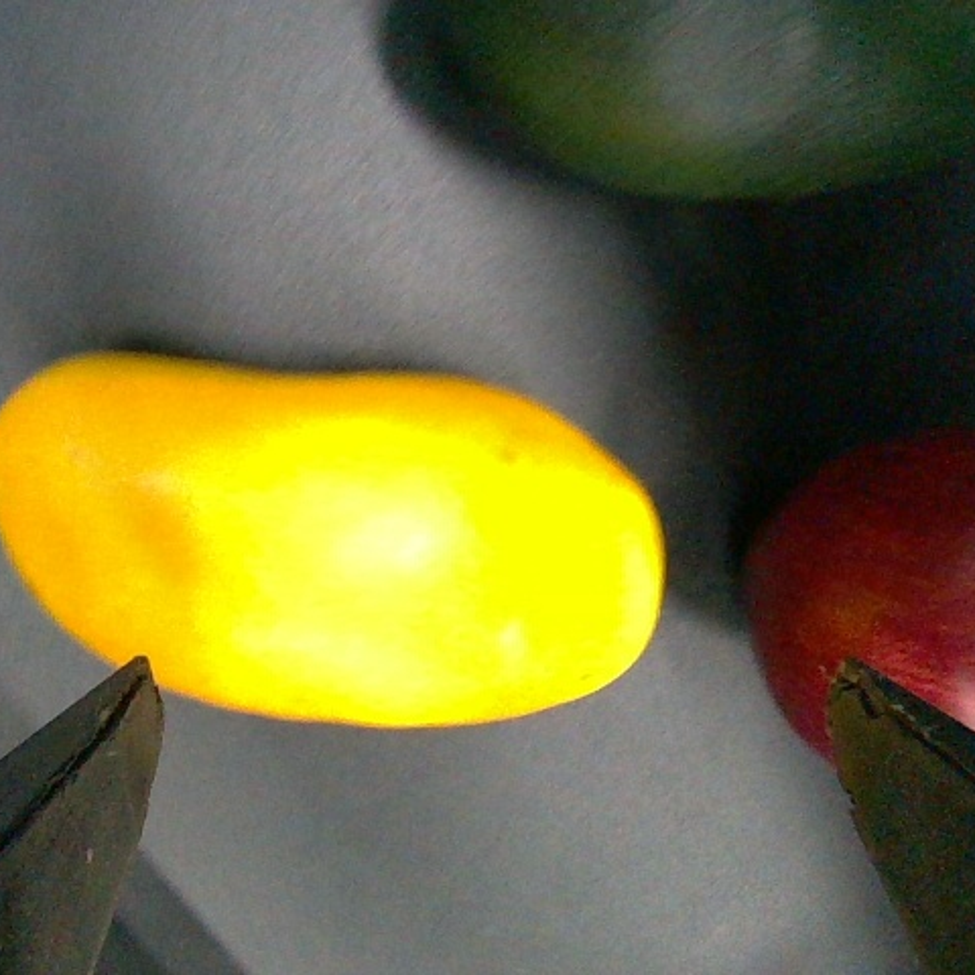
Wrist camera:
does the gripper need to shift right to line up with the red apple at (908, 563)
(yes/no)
yes
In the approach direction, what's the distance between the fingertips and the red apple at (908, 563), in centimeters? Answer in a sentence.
The red apple at (908, 563) lies ahead of the gripper tips, along the gripper axis, by 4.1 cm.
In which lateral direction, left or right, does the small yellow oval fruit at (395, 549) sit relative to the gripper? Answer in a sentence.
With the gripper as reference, the small yellow oval fruit at (395, 549) sits to the left.
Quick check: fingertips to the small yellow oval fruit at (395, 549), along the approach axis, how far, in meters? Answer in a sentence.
Measured along the approach axis, the fingertips are short of the small yellow oval fruit at (395, 549) by 0.026 m.
